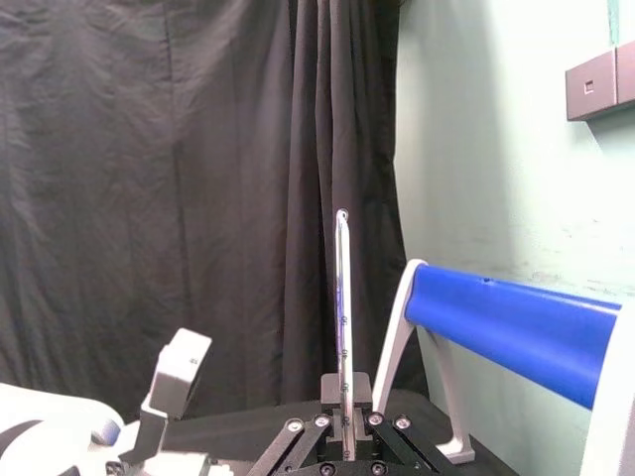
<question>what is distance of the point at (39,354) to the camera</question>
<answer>123.9 cm or so.</answer>
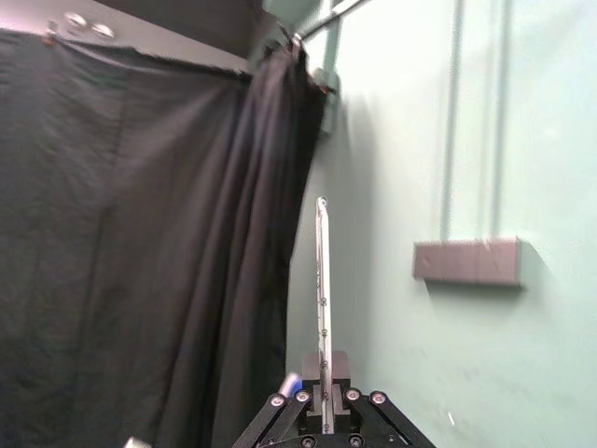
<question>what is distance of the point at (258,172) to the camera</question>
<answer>114.4 cm or so.</answer>
